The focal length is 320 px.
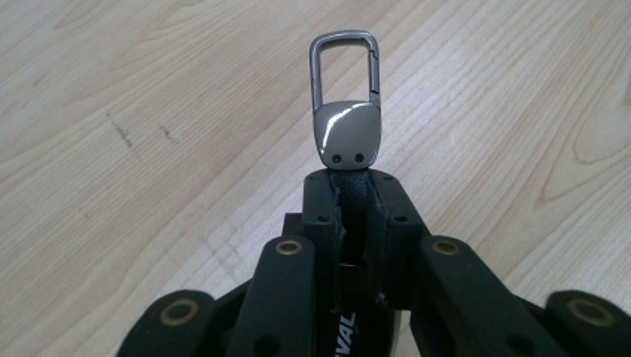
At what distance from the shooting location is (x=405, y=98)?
0.178 metres

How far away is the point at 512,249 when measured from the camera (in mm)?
153

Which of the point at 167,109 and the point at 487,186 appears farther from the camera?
the point at 167,109

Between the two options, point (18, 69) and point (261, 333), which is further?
point (18, 69)

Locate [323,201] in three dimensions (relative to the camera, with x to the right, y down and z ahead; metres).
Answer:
(0.002, 0.006, 0.089)

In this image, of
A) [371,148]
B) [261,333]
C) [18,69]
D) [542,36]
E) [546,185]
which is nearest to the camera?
[261,333]

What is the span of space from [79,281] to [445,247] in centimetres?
18.6

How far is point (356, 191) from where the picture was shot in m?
0.103

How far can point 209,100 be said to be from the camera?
189mm

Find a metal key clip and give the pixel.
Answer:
(347, 112)

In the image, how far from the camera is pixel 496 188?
161mm

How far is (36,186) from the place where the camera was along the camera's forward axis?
186 millimetres

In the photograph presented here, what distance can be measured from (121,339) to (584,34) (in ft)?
0.962

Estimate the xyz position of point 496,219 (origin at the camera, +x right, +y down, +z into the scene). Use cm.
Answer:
(8.8, 2.0, 15.7)

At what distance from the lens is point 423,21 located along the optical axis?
18.9 cm

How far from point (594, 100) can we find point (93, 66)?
0.953ft

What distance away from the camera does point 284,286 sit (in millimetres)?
61

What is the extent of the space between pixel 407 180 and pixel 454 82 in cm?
6.3
